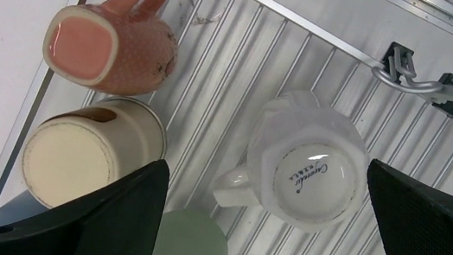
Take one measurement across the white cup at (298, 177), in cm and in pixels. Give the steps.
Physical span ≈ 7.0 cm
Edge pixels: (275, 214), (340, 113)
Span in pixels = √((340 - 275)² + (214 - 113)²) = 120 px
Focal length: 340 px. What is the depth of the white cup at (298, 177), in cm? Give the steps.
Distance = focal length · physical span / span in pixels = 340 · 7.0 / 120 = 19.8 cm
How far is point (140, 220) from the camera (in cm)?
12.2
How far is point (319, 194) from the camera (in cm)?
18.7
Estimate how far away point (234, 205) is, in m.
0.239
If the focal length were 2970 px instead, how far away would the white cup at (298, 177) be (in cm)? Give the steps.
Distance = focal length · physical span / span in pixels = 2970 · 7.0 / 120 = 173.2 cm
